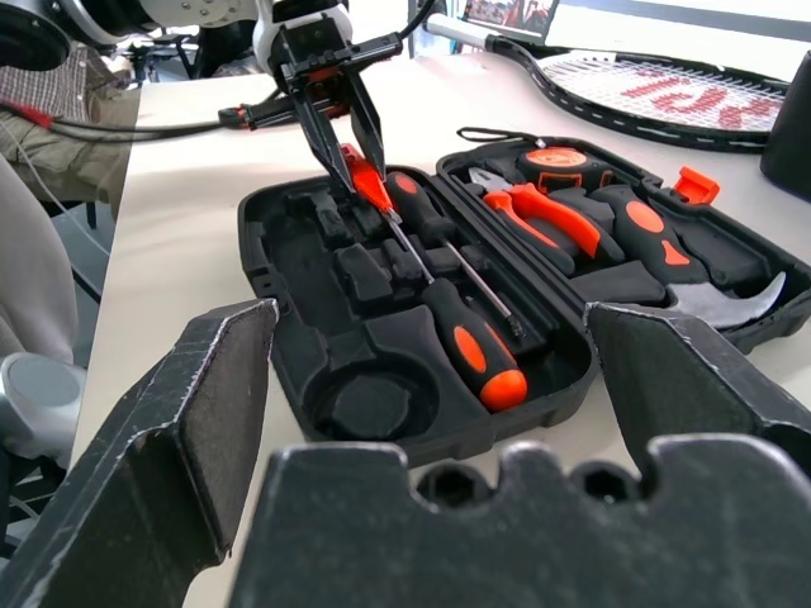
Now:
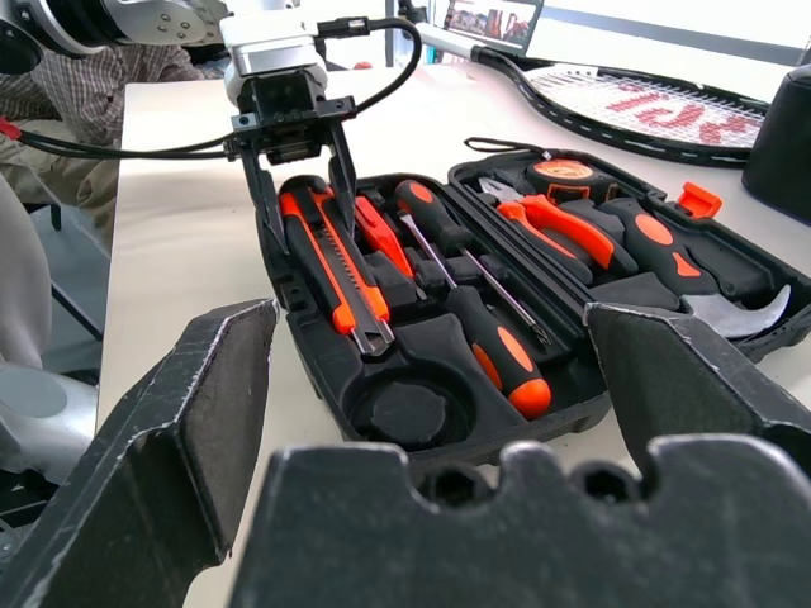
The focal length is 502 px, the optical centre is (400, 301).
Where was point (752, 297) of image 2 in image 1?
[744, 285]
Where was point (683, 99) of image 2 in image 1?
[705, 83]
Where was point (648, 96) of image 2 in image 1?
[667, 81]
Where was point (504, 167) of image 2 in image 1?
[496, 157]
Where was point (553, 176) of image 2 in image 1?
[544, 164]
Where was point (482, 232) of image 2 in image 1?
[465, 223]
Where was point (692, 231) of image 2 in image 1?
[686, 217]
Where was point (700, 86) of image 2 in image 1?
[721, 69]
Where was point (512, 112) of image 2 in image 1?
[523, 101]
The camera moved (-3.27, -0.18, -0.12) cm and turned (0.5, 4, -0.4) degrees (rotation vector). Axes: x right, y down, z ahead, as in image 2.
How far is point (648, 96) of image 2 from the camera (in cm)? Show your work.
In image 1: (667, 81)
Lens distortion: small
Without the rotation = (667, 81) rotated by (-0.5, -4, 0.4) degrees = (624, 95)
Disparity in x = 624 − 648 = -24 px
Pixels from centre = 624 − 400 = 224 px
Depth = (focal length × move right − pixels from centre × move ahead) / disparity = (502 × (-3.27) − 224 × (-0.12)) / (-24) = (-1641.54 − (-26.88)) / (-24) = -1614.66 / (-24) = 67.3 cm
